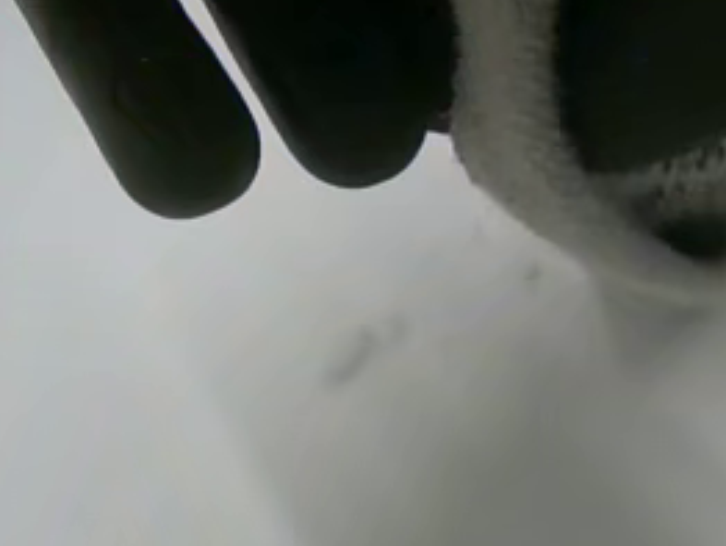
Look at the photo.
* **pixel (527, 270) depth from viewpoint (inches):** 10.9
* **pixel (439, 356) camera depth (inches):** 10.9
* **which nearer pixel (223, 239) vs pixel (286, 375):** pixel (286, 375)
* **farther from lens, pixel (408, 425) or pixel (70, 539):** pixel (70, 539)
